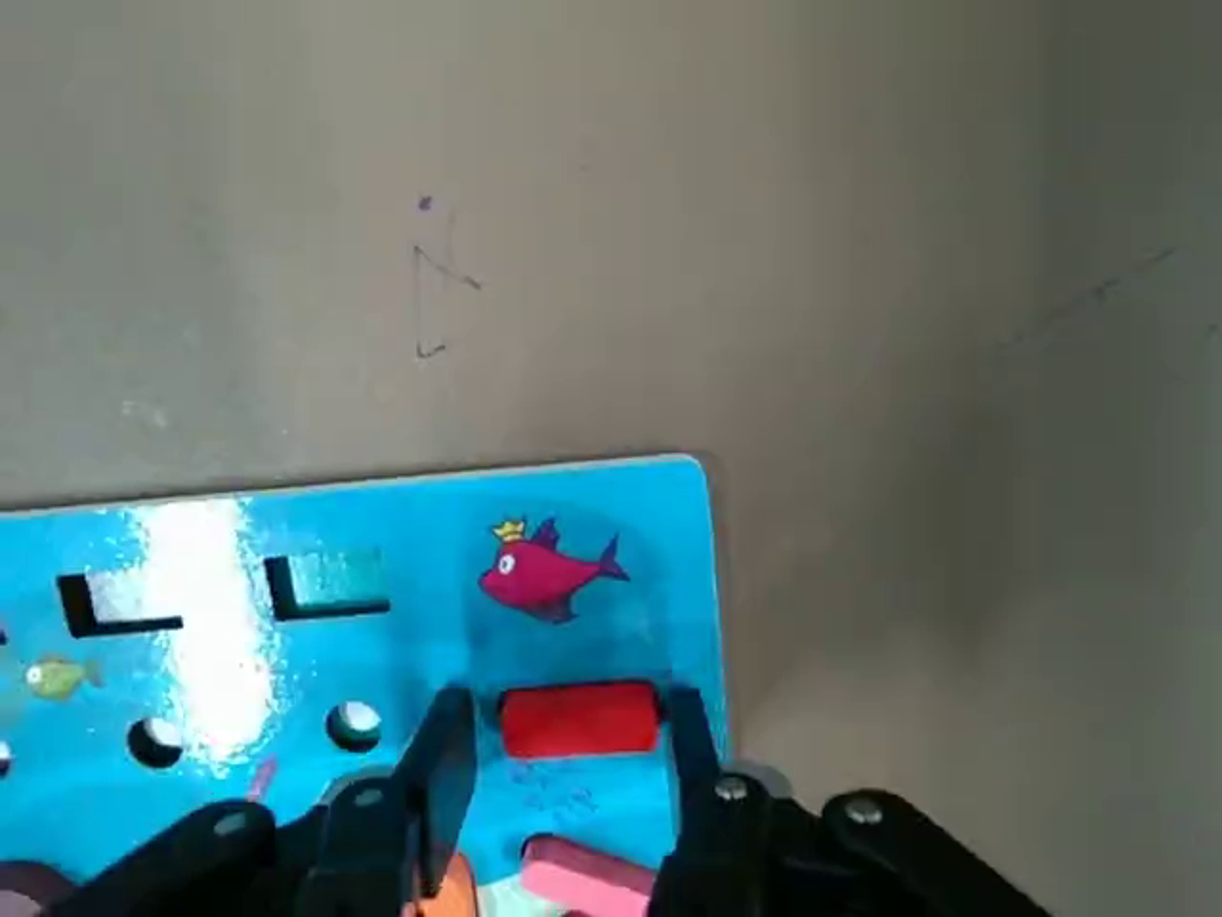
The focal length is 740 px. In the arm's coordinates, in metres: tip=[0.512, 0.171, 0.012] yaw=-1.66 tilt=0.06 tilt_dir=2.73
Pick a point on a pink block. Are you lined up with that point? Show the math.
Pink block: at (596, 883)
Going straight down, the gripper lands at: (573, 720)
Offset right in the picture ≈ 0.004 m
Offset up in the picture ≈ -0.039 m
Picture right, in the arm's axes = (cos(yaw), sin(yaw)) = (cos(-1.66), sin(-1.66)) = (-0.089, -0.996)
Picture up, in the arm's axes = (-sin(yaw), cos(yaw)) = (0.996, -0.089)
Move = offset right · picture right + offset up · picture up = 0.004 · (-0.089, -0.996) + (-0.039) · (0.996, -0.089) = (-0.039, -0.001) m
Goal = tip + move = (0.512, 0.171) + (-0.039, -0.001) = (0.473, 0.170) m
Distance to move = √((-0.039)² + (-0.001)²) = 0.039 m
Lined up (within 0.02 m)? 0.039 ≥ 0.02, so no
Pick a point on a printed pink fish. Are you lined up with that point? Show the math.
Printed pink fish: at (531, 577)
Going straight down, the gripper lands at: (573, 720)
Offset right in the picture ≈ -0.008 m
Offset up in the picture ≈ 0.029 m
Picture right, in the arm's axes = (cos(yaw), sin(yaw)) = (cos(-1.66), sin(-1.66)) = (-0.089, -0.996)
Picture up, in the arm's axes = (-sin(yaw), cos(yaw)) = (0.996, -0.089)
Move = offset right · picture right + offset up · picture up = -0.008 · (-0.089, -0.996) + 0.029 · (0.996, -0.089) = (0.030, 0.005) m
Goal = tip + move = (0.512, 0.171) + (0.030, 0.005) = (0.542, 0.176) m
Distance to move = √(0.030² + 0.005²) = 0.030 m
Lined up (within 0.02 m)? 0.030 ≥ 0.02, so no
